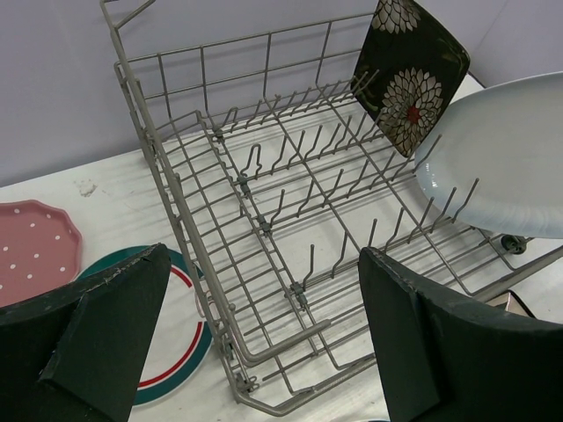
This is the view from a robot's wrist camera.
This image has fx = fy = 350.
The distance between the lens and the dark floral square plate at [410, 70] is 50.8 centimeters.
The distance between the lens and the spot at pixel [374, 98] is 60.2 centimeters.
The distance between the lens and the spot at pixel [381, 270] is 11.7 centimeters.
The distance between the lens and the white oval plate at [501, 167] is 47.2 centimeters.
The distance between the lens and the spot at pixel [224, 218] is 52.5 centimeters.
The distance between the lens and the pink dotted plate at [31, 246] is 47.5 centimeters.
